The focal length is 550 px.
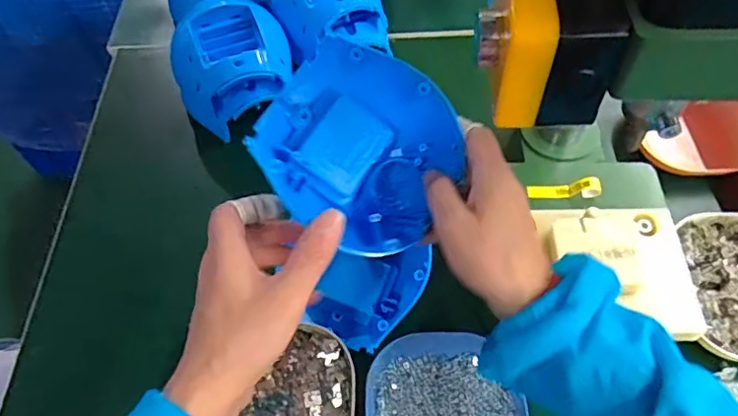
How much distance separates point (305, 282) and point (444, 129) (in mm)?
154

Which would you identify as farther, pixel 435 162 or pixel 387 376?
pixel 387 376

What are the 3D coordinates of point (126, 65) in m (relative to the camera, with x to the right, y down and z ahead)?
(-0.312, -0.183, 0.714)

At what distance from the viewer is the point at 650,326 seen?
0.32 meters

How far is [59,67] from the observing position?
1078 mm

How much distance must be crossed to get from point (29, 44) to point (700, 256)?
113.8cm

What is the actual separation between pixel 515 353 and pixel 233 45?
1.453 feet

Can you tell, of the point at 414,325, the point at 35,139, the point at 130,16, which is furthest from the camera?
the point at 35,139

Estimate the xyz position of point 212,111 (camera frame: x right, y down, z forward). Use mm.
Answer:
(-167, -102, 591)

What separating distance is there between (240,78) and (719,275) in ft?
1.63

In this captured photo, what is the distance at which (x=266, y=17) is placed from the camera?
611 millimetres

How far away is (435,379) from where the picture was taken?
1.568 feet

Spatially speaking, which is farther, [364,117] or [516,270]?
[364,117]

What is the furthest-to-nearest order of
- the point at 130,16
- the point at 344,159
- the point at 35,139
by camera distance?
the point at 35,139, the point at 130,16, the point at 344,159

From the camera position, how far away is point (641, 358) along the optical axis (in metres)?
0.31

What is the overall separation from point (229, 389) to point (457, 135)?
22.3cm

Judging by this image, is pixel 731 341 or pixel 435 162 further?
pixel 731 341

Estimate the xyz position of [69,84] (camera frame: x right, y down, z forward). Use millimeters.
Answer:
(-595, -246, 1103)

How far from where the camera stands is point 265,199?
387mm

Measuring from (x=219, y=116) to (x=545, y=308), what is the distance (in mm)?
413

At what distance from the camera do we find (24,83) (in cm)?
110.8

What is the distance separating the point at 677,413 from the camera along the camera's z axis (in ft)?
0.96

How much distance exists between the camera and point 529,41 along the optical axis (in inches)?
9.44
